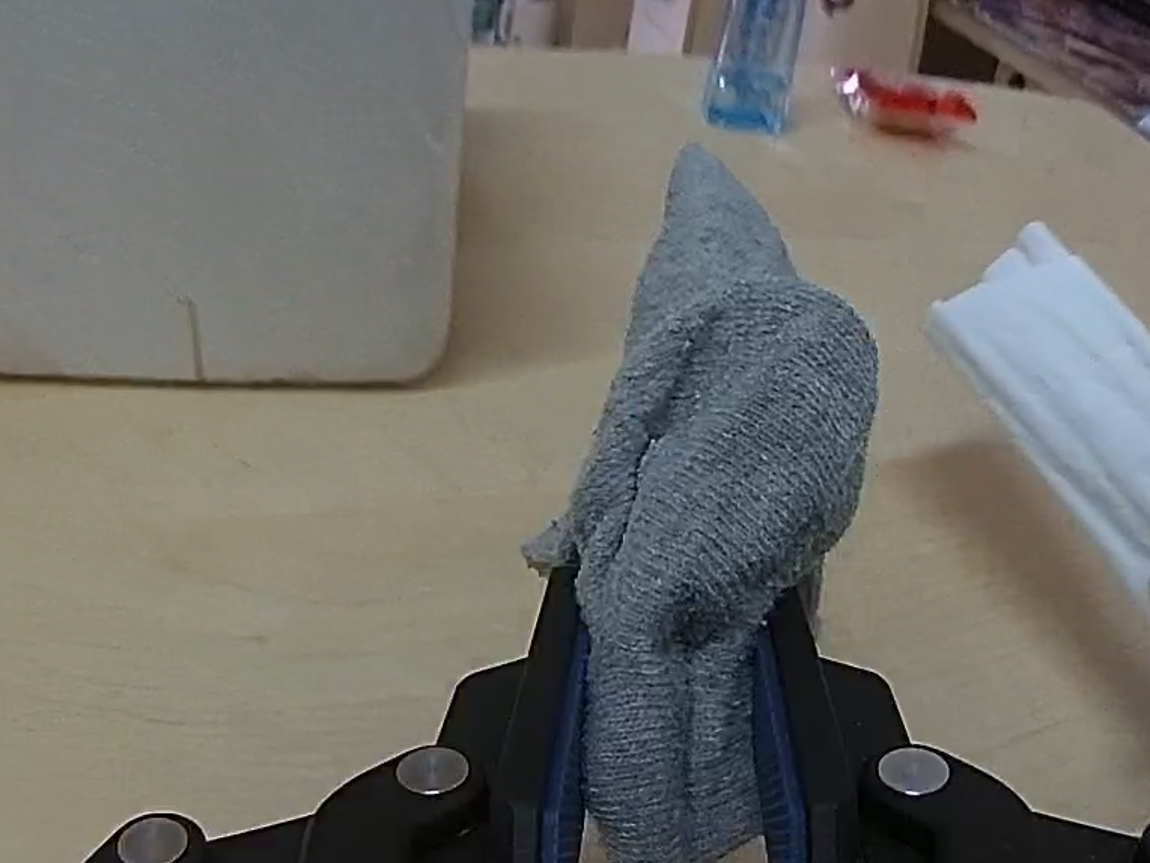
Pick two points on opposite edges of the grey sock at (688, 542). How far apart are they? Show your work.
Real size: about 2.8 cm
Edge pixels: (567, 506), (804, 577)
Size in pixels = sqrt((804 - 567)^2 + (577 - 506)^2) = 247 px
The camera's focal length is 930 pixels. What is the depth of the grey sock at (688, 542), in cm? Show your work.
Depth = focal length * real size / size in pixels = 930 * 2.8 / 247 = 10.5 cm
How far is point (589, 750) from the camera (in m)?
0.096
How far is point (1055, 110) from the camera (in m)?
0.609
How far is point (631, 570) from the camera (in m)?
0.099
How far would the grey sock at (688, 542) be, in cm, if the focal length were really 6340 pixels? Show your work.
Depth = focal length * real size / size in pixels = 6340 * 2.8 / 247 = 71.9 cm
